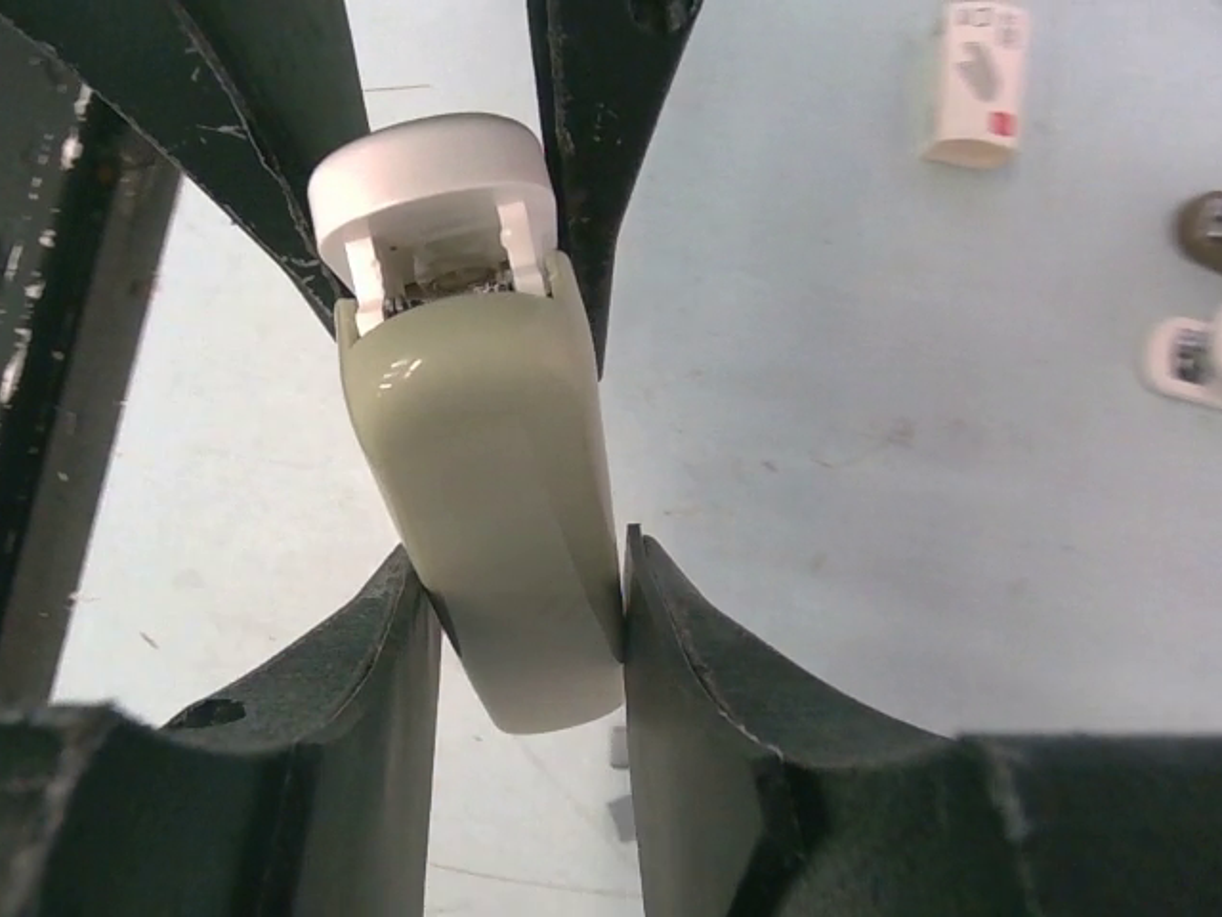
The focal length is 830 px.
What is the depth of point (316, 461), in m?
0.28
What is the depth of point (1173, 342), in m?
0.31
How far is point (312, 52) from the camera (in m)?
0.11
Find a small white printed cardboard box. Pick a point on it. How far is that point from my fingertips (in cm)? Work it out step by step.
Where the fingertips would meet: pixel (534, 552), depth ≈ 14.9 cm
Small white printed cardboard box: pixel (978, 90), depth ≈ 29.5 cm
Ahead = object depth − fingertip depth = 29.5 − 14.9 = 14.6 cm
Right of the fingertips ≈ 15.9 cm
Down from the fingertips ≈ -15.0 cm
Straight-line distance = √(ahead² + right² + down²) = √(14.6² + 15.9² + (-15.0)²) = 26.3 cm
